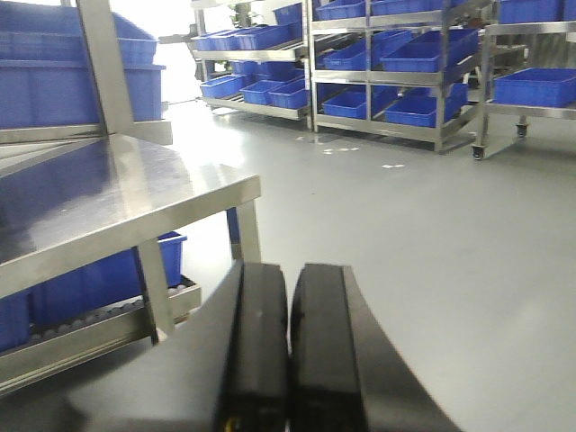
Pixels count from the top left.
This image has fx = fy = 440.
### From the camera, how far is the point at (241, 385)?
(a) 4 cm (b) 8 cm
b

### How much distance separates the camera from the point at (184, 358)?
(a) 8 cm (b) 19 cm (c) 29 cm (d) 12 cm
a

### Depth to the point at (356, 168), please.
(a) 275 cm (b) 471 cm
a

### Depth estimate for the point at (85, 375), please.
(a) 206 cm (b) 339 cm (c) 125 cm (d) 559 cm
c

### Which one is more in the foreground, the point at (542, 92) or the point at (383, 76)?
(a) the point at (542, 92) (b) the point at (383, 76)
a

